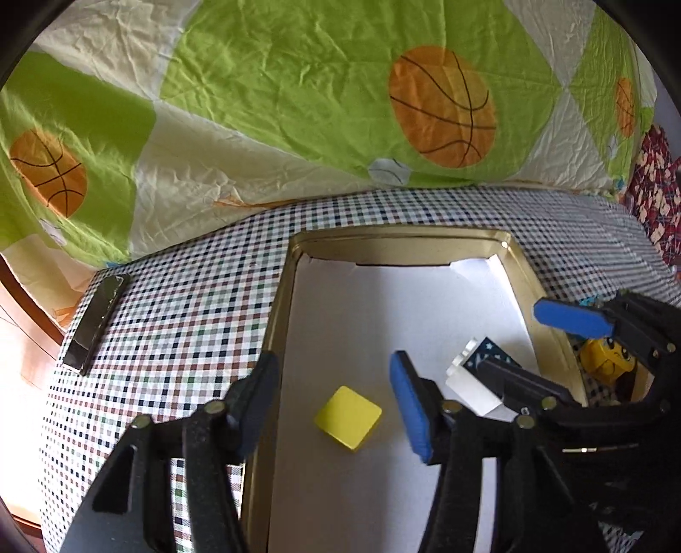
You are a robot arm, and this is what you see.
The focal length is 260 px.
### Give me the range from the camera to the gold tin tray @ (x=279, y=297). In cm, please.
17.3

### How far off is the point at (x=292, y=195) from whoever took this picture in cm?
31.7

